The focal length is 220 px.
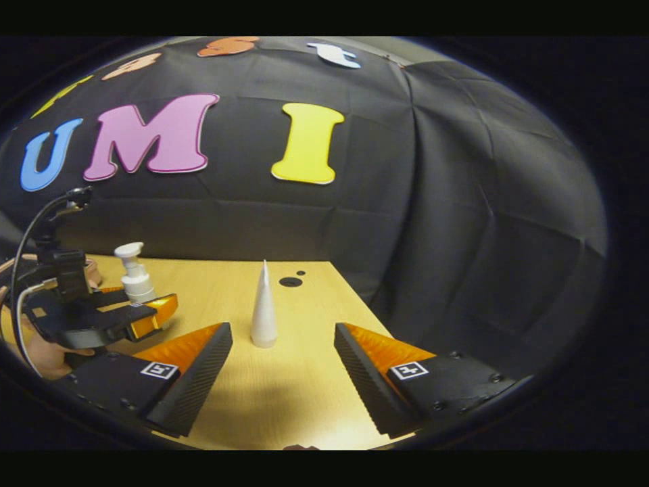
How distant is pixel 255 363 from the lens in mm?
250

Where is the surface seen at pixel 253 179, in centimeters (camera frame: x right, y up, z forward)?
(-17.2, 18.3, 49.1)

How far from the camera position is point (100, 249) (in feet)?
1.29

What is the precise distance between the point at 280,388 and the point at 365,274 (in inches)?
24.66

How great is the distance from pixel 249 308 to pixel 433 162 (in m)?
0.75

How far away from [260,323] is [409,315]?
741mm

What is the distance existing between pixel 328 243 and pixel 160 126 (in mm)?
614

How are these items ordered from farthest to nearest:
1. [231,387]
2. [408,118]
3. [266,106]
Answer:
[408,118] → [266,106] → [231,387]

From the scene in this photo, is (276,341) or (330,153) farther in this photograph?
(330,153)

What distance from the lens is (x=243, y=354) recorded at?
263 mm

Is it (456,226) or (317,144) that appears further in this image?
(456,226)

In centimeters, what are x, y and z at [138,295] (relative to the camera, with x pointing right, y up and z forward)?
(-24.8, -8.0, 20.1)

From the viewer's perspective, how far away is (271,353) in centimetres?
27.9

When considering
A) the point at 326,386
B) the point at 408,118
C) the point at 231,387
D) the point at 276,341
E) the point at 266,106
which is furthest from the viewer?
the point at 408,118

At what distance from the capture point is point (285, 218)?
0.58 metres

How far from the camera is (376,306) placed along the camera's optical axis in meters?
0.91

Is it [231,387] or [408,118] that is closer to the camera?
[231,387]

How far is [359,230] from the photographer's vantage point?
2.286ft

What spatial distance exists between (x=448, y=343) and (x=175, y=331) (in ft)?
3.21

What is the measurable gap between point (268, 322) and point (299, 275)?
286mm

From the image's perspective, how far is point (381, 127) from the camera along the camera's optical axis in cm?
56.6

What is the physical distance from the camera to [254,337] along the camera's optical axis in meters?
0.28

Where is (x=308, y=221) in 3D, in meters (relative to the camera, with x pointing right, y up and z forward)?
(-0.044, 0.071, 0.610)
